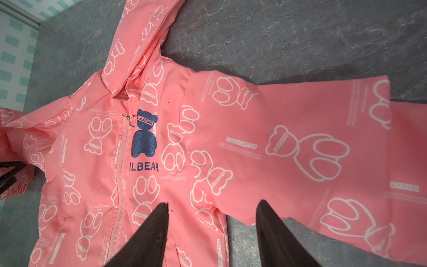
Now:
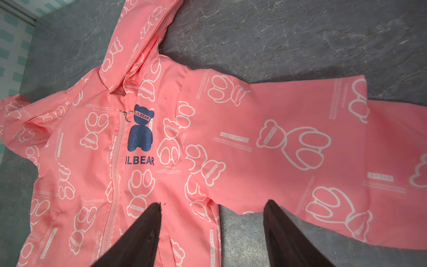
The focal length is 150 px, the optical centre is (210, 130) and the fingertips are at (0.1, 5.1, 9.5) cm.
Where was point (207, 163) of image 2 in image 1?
[213, 171]
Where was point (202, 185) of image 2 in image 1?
[208, 193]
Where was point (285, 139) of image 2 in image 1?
[298, 147]
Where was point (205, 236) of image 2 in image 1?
[212, 245]
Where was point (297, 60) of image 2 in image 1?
[308, 59]
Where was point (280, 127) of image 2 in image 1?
[292, 133]
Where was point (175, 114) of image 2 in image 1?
[179, 119]
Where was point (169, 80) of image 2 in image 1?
[172, 84]
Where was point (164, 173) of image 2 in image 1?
[169, 180]
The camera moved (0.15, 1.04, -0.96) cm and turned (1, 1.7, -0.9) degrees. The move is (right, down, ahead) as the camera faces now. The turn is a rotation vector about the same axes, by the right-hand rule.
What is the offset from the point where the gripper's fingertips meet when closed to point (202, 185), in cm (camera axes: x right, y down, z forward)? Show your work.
In image 1: (208, 193)
Lens distortion: small
Corrected for the turn = (208, 193) rotated by (-1, -1.7, 0.9) degrees = (202, 196)
Disparity in y = 196 − 185 = 11 px
Pixels from centre = 196 − 130 = 66 px
Depth = (focal length × move down − pixels from centre × move ahead) / disparity = (150 × 1.04 − 66 × (-0.96)) / 11 = (156 − (-63.36)) / 11 = 219.36 / 11 = 19.9 cm
Right of the camera ≈ -1.1 cm
Down from the camera ≈ 6.7 cm
Offset = (right, down, depth) − fingertips = (-1.1, 6.7, 19.9) − (0.1, 5.1, 9.5) = (-1.2, 1.6, 10.4) cm
Between the fingers? no
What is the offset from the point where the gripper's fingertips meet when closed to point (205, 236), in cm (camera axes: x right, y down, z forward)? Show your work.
In image 1: (212, 245)
Lens distortion: small
Corrected for the turn = (212, 245) rotated by (-1, -1.7, 0.9) degrees = (206, 249)
Disparity in y = 249 − 236 = 13 px
Pixels from centre = 249 − 130 = 119 px
Depth = (focal length × move down − pixels from centre × move ahead) / disparity = (150 × 1.04 − 119 × (-0.96)) / 13 = (156 − (-114.24)) / 13 = 270.24 / 13 = 20.8 cm
Right of the camera ≈ -0.6 cm
Down from the camera ≈ 13.7 cm
Offset = (right, down, depth) − fingertips = (-0.6, 13.7, 20.8) − (0.1, 5.1, 9.5) = (-0.7, 8.6, 11.3) cm
Between the fingers? no
